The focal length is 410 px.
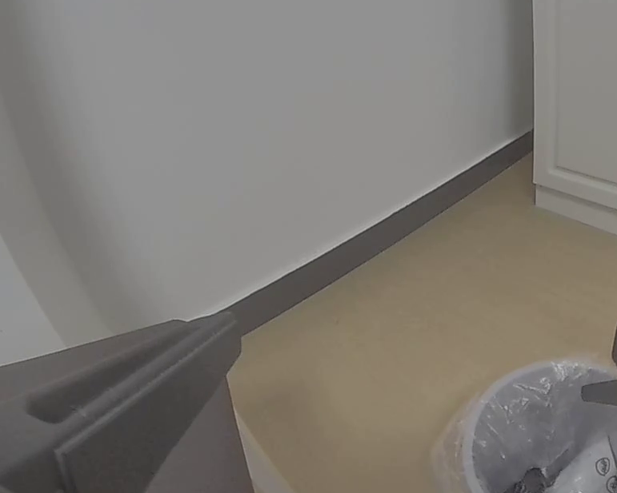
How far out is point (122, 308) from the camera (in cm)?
80.4

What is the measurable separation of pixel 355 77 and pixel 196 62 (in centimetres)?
34.6

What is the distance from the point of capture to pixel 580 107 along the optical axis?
0.793 m

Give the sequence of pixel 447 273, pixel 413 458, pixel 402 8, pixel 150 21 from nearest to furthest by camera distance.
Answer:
pixel 150 21 < pixel 413 458 < pixel 402 8 < pixel 447 273

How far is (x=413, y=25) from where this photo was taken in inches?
33.35

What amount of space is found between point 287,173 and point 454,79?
0.532 metres

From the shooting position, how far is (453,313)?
0.883 metres

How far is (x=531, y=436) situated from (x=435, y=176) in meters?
0.793

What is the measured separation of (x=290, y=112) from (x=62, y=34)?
429 mm

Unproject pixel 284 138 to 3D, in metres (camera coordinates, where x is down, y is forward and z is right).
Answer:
(-0.211, 0.823, -0.052)

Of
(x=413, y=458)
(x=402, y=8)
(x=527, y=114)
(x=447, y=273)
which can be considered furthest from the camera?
(x=527, y=114)

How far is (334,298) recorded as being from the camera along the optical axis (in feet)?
3.337

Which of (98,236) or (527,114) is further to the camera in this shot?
(527,114)

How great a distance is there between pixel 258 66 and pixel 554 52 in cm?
68.2

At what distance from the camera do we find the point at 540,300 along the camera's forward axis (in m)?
0.830

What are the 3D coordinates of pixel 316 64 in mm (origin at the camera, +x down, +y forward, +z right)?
(-358, 780, 5)

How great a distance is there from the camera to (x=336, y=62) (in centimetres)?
80.0

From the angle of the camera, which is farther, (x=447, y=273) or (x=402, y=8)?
(x=447, y=273)

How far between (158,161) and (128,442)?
0.707 metres

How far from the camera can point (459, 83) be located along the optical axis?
39.43 inches

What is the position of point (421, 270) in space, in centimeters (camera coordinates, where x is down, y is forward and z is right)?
(6.6, 101.7, 27.2)

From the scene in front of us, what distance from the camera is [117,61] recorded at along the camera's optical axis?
0.611 metres

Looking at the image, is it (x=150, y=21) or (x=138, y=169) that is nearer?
(x=150, y=21)
